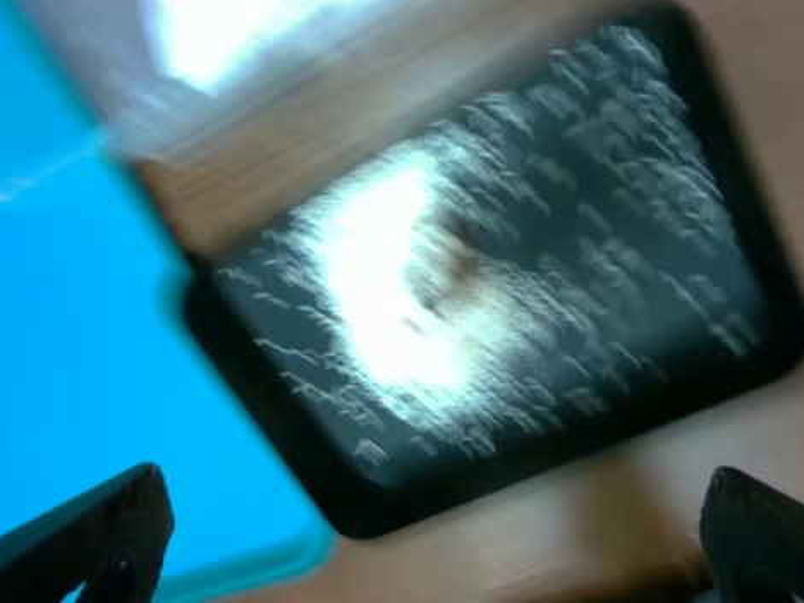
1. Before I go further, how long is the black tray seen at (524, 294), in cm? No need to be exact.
29
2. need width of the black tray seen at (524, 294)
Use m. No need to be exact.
0.19
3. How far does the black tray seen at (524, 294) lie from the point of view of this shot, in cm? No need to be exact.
29
